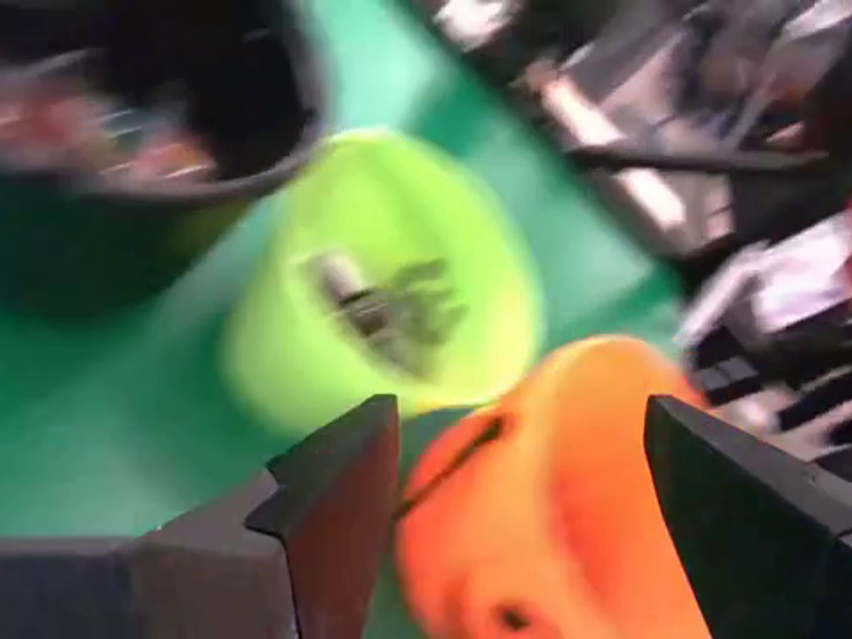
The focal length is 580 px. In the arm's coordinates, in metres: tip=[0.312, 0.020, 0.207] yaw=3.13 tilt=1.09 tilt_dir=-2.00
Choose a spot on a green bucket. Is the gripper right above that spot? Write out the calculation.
Green bucket: at (393, 210)
Spot straight below the gripper: (193, 588)
Error right in the image ≈ 0.041 m
Error up in the image ≈ 0.203 m
Image right, in the arm's axes = (cos(yaw), sin(yaw)) = (cos(3.13), sin(3.13)) = (-1.000, 0.012)
Image up, in the arm's axes = (-sin(yaw), cos(yaw)) = (-0.012, -1.000)
Move = error right × image right + error up × image up = 0.041 × (-1.000, 0.012) + 0.203 × (-0.012, -1.000) = (-0.043, -0.203) m
Goal = tip + move = (0.312, 0.020) + (-0.043, -0.203) = (0.269, -0.183) m
Distance to move = √((-0.043)² + (-0.203)²) = 0.208 m
Lined up (within 0.02 m)? 0.208 ≥ 0.02, so no
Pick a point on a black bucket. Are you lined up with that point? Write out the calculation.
Black bucket: at (61, 245)
Spot straight below the gripper: (193, 588)
Error right in the image ≈ -0.094 m
Error up in the image ≈ 0.089 m
Image right, in the arm's axes = (cos(yaw), sin(yaw)) = (cos(3.13), sin(3.13)) = (-1.000, 0.012)
Image up, in the arm's axes = (-sin(yaw), cos(yaw)) = (-0.012, -1.000)
Move = error right × image right + error up × image up = -0.094 × (-1.000, 0.012) + 0.089 × (-0.012, -1.000) = (0.093, -0.090) m
Goal = tip + move = (0.312, 0.020) + (0.093, -0.090) = (0.405, -0.070) m
Distance to move = √(0.093² + (-0.090)²) = 0.129 m
Lined up (within 0.02 m)? 0.129 ≥ 0.02, so no
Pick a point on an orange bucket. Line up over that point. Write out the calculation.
Orange bucket: at (535, 551)
Spot straight below the gripper: (193, 588)
Error right in the image ≈ 0.096 m
Error up in the image ≈ 0.008 m
Image right, in the arm's axes = (cos(yaw), sin(yaw)) = (cos(3.13), sin(3.13)) = (-1.000, 0.012)
Image up, in the arm's axes = (-sin(yaw), cos(yaw)) = (-0.012, -1.000)
Move = error right × image right + error up × image up = 0.096 × (-1.000, 0.012) + 0.008 × (-0.012, -1.000) = (-0.096, -0.007) m
Goal = tip + move = (0.312, 0.020) + (-0.096, -0.007) = (0.216, 0.013) m
Distance to move = √((-0.096)² + (-0.007)²) = 0.096 m
Lined up already (within 0.02 m)? 0.096 ≥ 0.02, so no
